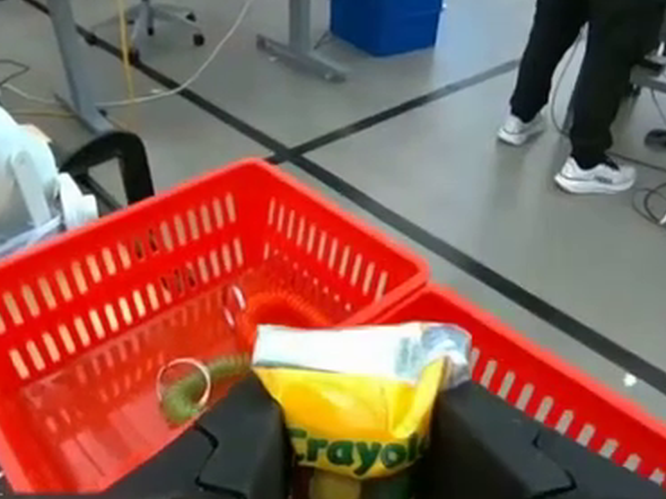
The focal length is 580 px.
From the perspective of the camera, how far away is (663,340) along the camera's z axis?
1666 mm

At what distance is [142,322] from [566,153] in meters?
2.489

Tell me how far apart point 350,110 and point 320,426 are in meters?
2.753

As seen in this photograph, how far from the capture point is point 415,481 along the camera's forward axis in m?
0.089

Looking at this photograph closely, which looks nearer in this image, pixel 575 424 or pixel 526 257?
pixel 575 424

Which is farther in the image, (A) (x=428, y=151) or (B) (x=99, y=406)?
(A) (x=428, y=151)

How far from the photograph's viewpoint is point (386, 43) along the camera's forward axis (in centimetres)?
324.9

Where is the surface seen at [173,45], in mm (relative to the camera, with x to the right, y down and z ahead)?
(-933, -1182, 3365)

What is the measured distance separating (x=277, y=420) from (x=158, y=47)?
11.854ft

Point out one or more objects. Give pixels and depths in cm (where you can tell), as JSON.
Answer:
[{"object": "small ring", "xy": [184, 383]}, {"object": "red mesh baskets", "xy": [160, 291]}, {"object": "yellow Crayola packet", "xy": [354, 438], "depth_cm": 8.2}]

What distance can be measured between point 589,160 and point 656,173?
370 millimetres

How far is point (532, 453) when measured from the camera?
0.221 feet

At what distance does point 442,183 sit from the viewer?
2286 mm

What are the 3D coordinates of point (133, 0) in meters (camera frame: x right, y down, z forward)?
(-1.297, -1.612, 3.741)

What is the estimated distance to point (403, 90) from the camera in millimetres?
2934

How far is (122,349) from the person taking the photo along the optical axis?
0.823 feet

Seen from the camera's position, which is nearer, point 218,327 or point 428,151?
point 218,327

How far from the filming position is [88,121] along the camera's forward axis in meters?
2.530
